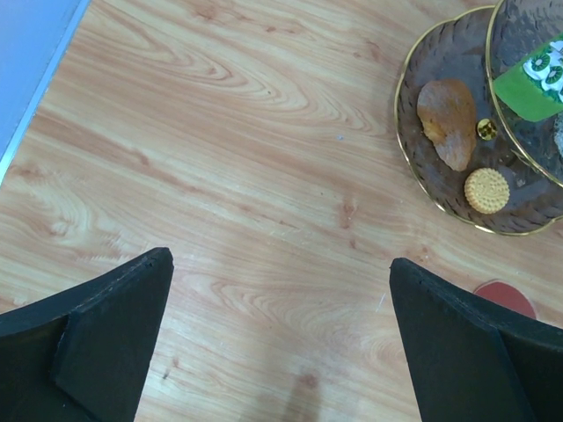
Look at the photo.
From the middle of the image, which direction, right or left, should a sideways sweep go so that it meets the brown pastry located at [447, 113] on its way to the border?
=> right
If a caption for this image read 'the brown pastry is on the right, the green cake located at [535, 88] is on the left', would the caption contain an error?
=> yes
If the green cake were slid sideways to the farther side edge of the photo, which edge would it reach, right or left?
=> left
